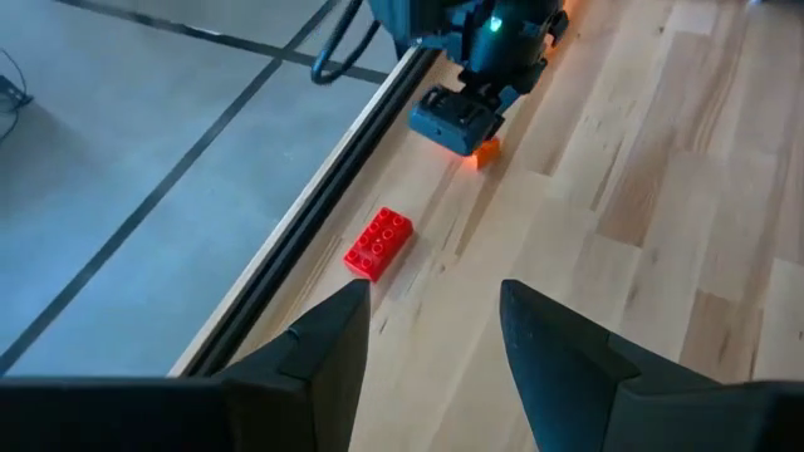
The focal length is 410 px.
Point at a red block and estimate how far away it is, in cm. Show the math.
Position in the image: (378, 245)
Edges: (357, 273), (400, 215)
Size in the image = sqrt((400 - 357)^2 + (273 - 215)^2) = 72 px
Actual size ≈ 6.4 cm
Distance from the camera = focal length * actual size / size in the image = 410 * 6.4 / 72 = 36.4 cm
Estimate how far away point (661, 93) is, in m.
0.41
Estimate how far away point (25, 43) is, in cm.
251.4
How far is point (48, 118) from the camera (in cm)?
210.0
